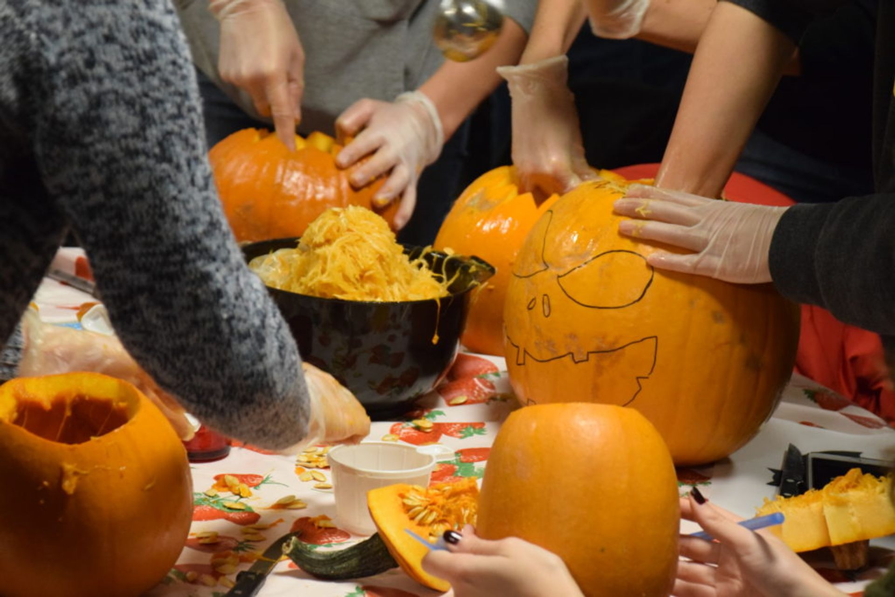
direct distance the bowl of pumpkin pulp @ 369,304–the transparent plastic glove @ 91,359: 32 centimetres
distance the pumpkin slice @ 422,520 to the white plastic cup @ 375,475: 7 centimetres
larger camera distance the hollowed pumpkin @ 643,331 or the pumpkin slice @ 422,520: the hollowed pumpkin
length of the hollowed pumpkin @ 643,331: 31 centimetres
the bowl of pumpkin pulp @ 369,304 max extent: 26 centimetres
